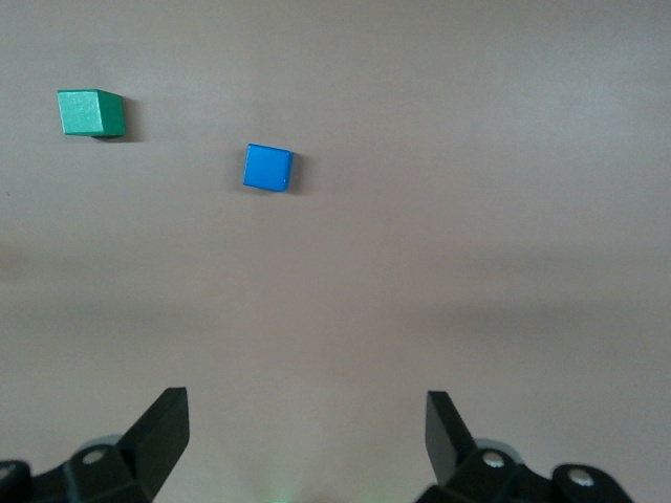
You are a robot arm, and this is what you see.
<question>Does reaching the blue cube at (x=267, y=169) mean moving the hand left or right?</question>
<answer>Left, as far as I can tell.</answer>
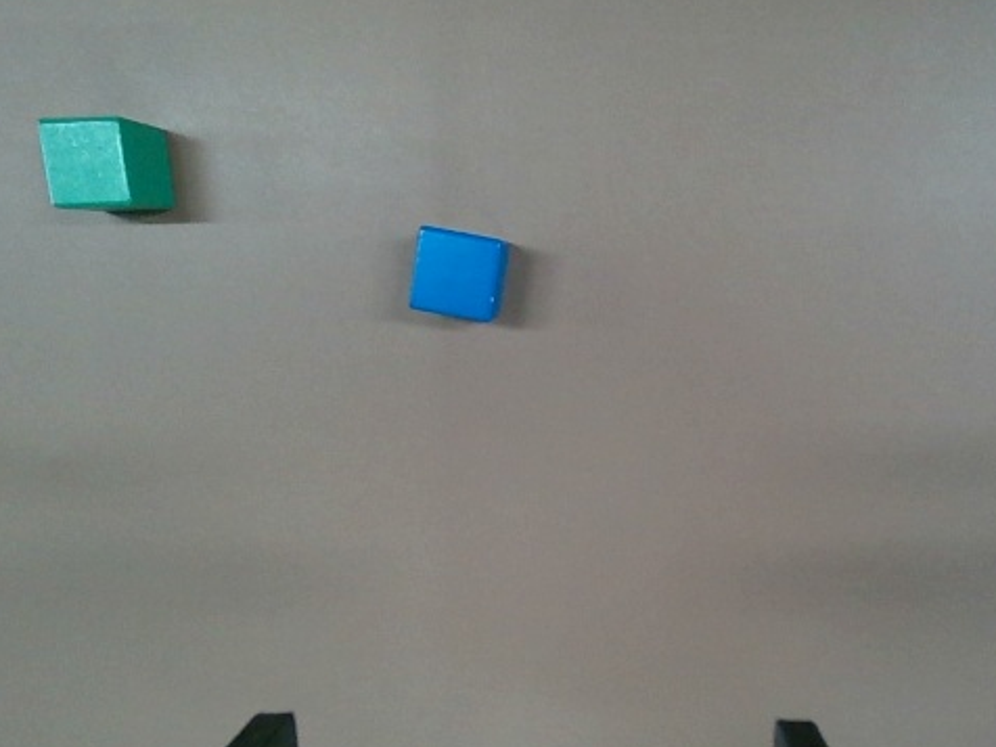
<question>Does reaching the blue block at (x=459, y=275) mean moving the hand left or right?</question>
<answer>Left, as far as I can tell.</answer>
